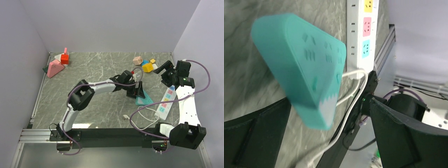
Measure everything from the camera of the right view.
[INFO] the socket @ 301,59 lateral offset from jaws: 2.0 cm to the left
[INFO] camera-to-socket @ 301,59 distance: 10.6 cm
